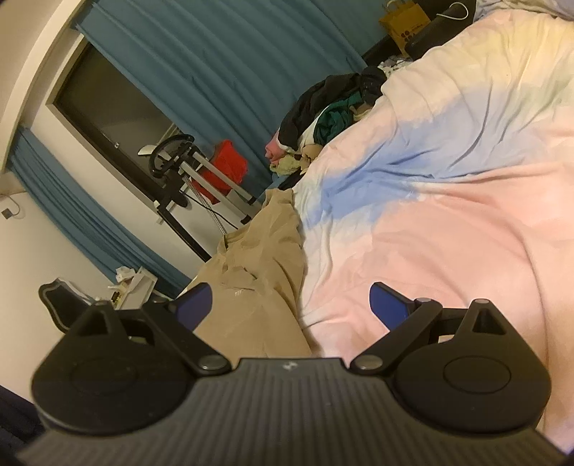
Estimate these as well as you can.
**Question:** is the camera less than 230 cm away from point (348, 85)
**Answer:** Yes.

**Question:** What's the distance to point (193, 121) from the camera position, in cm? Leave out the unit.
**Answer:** 143.0

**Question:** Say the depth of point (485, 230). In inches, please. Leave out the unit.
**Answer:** 7.9

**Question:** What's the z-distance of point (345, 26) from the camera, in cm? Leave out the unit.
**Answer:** 121.9

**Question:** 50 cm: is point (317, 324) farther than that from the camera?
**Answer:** No.

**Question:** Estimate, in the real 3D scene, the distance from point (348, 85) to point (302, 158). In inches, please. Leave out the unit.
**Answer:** 15.8

